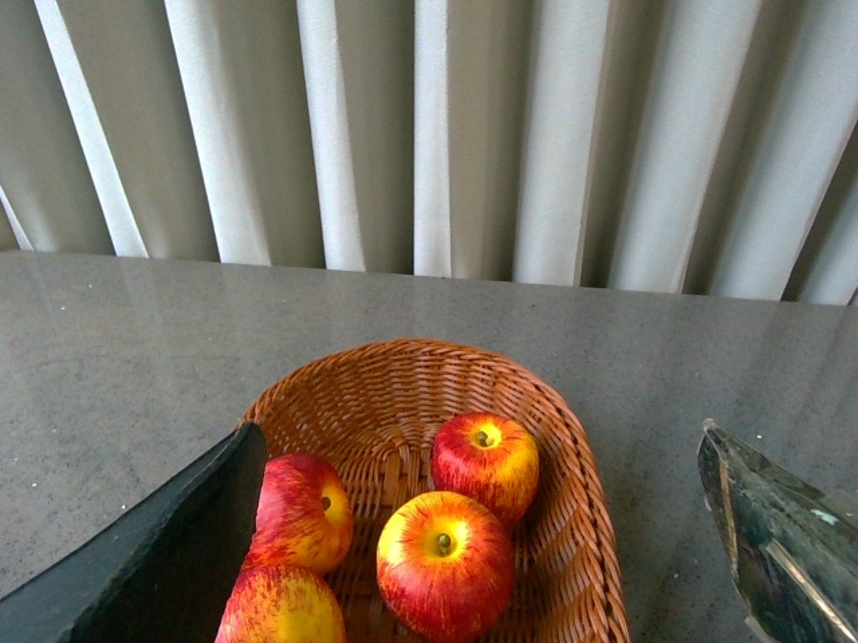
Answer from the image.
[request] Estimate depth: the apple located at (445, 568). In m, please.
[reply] 0.261 m
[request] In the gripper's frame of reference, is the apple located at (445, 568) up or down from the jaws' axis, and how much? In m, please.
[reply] down: 0.162 m
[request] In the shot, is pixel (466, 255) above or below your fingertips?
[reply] above
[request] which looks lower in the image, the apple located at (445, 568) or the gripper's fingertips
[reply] the apple located at (445, 568)
